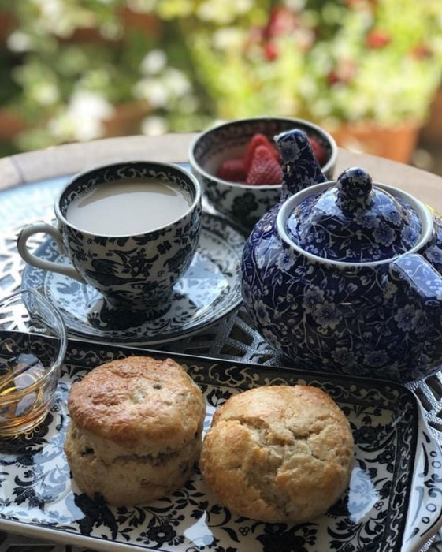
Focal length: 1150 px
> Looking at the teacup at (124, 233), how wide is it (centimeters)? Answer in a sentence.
For the teacup at (124, 233), the width is 9.8 cm.
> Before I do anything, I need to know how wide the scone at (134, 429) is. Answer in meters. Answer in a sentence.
The real-world width of the scone at (134, 429) is close to 0.071 m.
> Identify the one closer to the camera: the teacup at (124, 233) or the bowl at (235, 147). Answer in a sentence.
From the camera's viewpoint, the closer of the teacup at (124, 233) and the bowl at (235, 147) is the teacup.
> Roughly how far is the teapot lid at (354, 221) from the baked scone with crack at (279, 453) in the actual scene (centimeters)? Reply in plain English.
Straight-line distance, the teapot lid at (354, 221) to the baked scone with crack at (279, 453): 13.2 cm.
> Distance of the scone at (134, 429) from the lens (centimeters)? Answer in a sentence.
From the lens, the scone at (134, 429) is about 57.2 cm away.
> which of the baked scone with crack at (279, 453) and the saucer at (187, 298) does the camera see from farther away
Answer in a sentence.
From the camera's viewpoint, the farther of the baked scone with crack at (279, 453) and the saucer at (187, 298) is the saucer.
